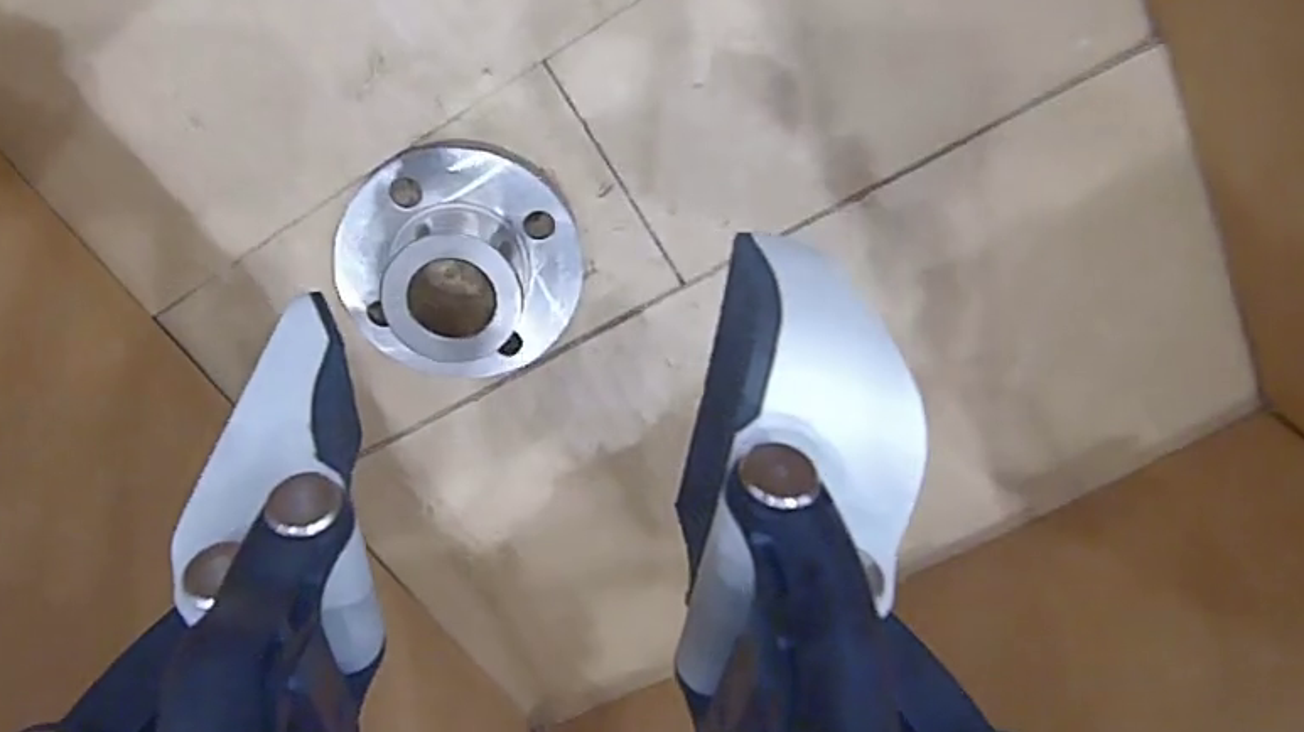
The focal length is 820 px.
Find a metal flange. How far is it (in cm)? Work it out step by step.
Location: (458, 250)
Opposite edges: (334, 260), (582, 260)
Size in pixels = 582 − 334 = 248 px
Actual size ≈ 5.9 cm
Depth = focal length × actual size ÷ size in pixels = 820 × 5.9 ÷ 248 = 19.5 cm
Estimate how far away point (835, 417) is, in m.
0.095
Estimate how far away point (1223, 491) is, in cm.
20.9
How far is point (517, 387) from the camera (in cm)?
21.4
